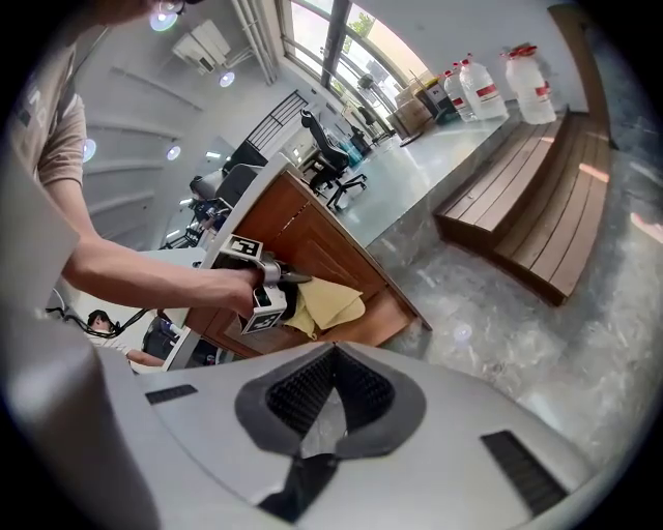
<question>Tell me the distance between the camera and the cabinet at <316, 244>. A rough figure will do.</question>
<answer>~0.33 m</answer>
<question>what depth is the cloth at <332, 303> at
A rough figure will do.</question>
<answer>~0.34 m</answer>
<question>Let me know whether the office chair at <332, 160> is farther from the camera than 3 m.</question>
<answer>No</answer>
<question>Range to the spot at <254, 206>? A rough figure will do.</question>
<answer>~0.27 m</answer>
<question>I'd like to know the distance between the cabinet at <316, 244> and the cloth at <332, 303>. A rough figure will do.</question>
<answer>~0.13 m</answer>
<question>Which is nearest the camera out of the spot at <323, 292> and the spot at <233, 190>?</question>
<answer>The spot at <323, 292></answer>
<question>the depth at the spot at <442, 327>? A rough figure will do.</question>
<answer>~0.55 m</answer>
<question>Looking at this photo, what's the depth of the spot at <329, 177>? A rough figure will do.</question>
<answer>~1.68 m</answer>
